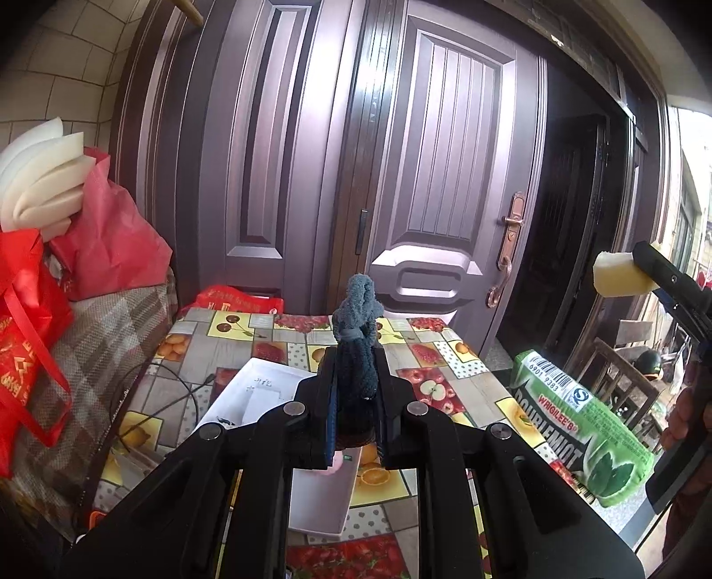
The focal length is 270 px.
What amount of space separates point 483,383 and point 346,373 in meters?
0.659

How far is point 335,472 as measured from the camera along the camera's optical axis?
35.8 cm

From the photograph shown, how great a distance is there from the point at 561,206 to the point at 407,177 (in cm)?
148.3

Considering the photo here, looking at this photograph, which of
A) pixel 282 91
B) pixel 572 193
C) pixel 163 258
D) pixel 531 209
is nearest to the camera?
pixel 163 258

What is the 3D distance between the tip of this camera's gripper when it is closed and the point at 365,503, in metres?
0.342

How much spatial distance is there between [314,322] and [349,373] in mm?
689

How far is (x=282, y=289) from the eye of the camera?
101.8 cm

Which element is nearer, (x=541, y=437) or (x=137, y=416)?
(x=137, y=416)

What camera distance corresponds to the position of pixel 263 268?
972mm

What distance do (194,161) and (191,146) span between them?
2.34 inches

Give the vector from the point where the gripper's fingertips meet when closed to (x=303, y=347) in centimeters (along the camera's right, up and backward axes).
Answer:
(-12.0, -10.3, -53.5)

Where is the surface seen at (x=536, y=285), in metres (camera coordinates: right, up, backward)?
(1.457, 0.049, -1.829)

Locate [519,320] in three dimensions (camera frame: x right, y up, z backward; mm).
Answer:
(1417, -250, -2013)

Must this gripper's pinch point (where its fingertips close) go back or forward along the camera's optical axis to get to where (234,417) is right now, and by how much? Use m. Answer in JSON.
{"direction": "forward", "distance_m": 0.292}

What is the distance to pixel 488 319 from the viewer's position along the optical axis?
1.241m

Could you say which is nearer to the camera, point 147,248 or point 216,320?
point 147,248

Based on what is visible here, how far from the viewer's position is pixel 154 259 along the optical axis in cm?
55.0

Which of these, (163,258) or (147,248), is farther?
(163,258)

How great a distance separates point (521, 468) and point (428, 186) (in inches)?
40.23

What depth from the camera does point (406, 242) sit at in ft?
3.359

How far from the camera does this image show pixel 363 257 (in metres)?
0.875

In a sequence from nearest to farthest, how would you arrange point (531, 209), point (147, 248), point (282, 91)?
point (147, 248), point (282, 91), point (531, 209)

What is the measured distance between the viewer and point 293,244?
0.949 metres

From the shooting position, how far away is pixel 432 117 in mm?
832

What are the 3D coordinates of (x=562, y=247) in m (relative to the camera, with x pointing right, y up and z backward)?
(1.502, 0.314, -1.520)

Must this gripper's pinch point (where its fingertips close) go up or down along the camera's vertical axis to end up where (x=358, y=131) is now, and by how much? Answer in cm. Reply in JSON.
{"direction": "up", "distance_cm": 50.3}

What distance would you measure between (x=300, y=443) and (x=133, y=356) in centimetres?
68.6
